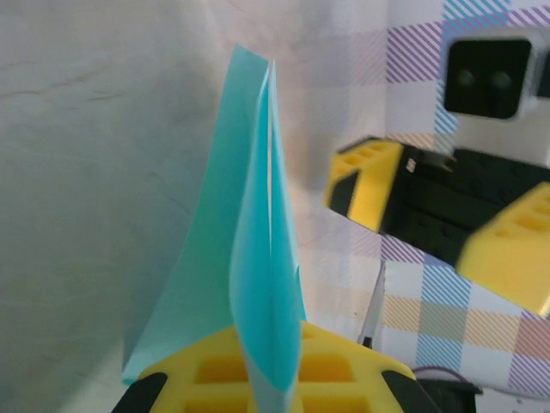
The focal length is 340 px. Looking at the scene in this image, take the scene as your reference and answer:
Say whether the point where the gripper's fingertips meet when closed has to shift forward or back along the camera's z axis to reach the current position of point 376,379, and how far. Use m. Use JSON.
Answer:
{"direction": "back", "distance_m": 0.034}

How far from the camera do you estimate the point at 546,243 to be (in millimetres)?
116

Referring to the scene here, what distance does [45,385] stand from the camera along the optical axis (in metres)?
0.073

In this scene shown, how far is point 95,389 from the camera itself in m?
0.085

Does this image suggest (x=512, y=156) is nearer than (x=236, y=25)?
No

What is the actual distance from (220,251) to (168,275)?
0.91 inches

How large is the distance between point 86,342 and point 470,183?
0.200 metres

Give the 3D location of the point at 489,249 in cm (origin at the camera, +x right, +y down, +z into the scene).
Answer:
(7.9, 1.5, 12.0)

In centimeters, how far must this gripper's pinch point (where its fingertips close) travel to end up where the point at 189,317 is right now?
3.5

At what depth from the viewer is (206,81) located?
0.384 ft

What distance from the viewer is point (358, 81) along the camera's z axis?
0.344m

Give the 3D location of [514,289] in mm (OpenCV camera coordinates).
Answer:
(89, 30, 122)

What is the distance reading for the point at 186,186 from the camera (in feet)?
0.366

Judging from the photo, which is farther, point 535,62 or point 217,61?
point 535,62

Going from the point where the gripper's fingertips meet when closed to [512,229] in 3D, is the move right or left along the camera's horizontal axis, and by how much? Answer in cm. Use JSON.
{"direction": "right", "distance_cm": 8.9}

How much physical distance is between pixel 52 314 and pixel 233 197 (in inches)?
2.85

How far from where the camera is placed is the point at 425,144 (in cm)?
60.2

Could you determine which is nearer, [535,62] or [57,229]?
[57,229]

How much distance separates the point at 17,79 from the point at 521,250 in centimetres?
15.3

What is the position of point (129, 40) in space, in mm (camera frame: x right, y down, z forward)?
(-37, -43, 87)

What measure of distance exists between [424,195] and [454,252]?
39mm

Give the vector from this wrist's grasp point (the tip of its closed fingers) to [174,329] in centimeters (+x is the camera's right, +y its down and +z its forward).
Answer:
(-3.2, 0.4, 1.6)

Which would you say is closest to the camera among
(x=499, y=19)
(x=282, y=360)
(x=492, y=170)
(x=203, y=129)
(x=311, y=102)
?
(x=282, y=360)

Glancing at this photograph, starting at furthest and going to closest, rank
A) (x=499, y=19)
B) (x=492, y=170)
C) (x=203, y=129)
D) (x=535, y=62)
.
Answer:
1. (x=499, y=19)
2. (x=492, y=170)
3. (x=535, y=62)
4. (x=203, y=129)

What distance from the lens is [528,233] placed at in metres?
0.121

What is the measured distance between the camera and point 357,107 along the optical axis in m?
0.350

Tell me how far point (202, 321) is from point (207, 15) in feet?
0.347
